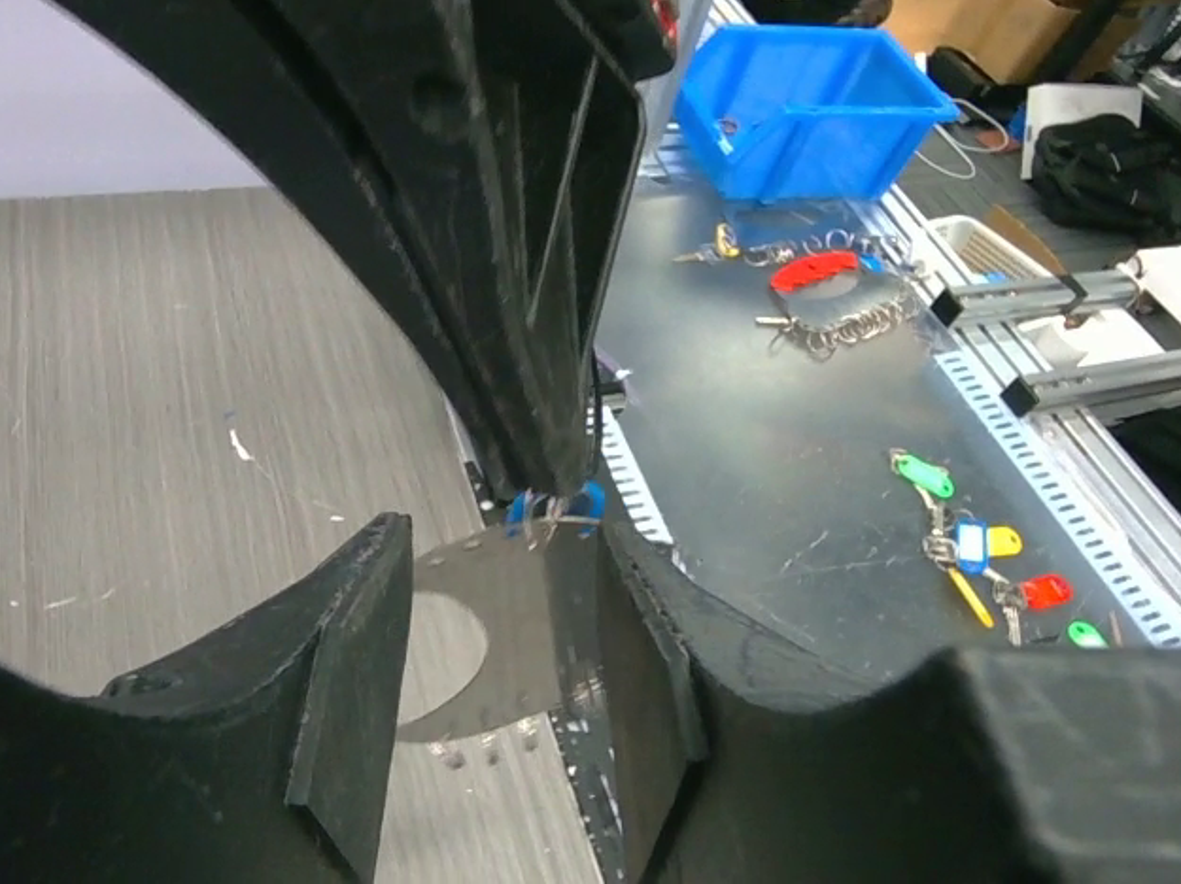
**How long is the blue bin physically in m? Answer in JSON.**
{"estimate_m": 0.276}

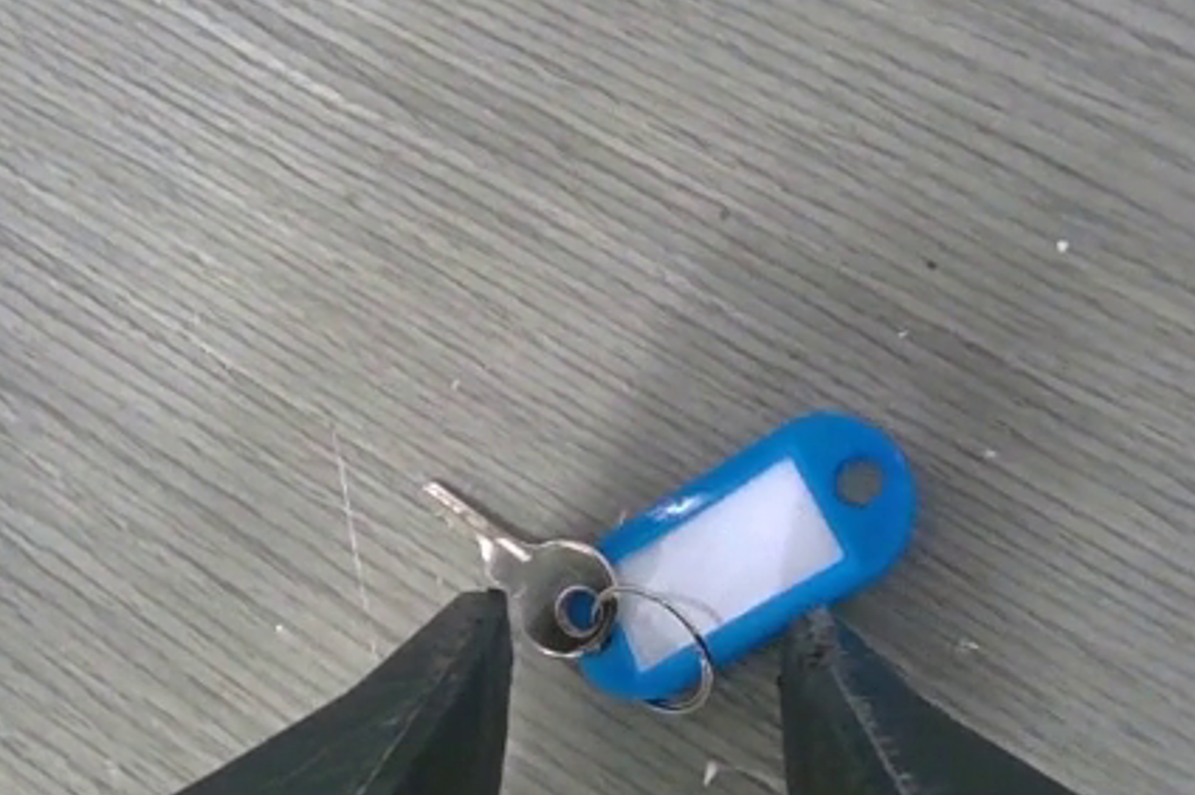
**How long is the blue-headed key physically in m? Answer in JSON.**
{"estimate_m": 0.041}

